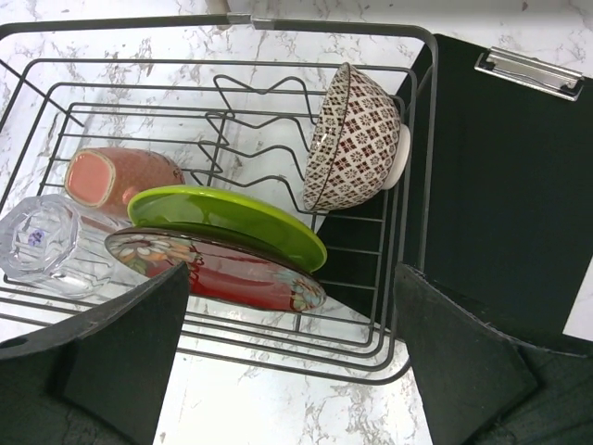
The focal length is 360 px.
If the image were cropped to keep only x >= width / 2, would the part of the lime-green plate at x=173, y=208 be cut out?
yes
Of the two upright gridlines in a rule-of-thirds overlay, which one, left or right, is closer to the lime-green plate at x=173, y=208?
left
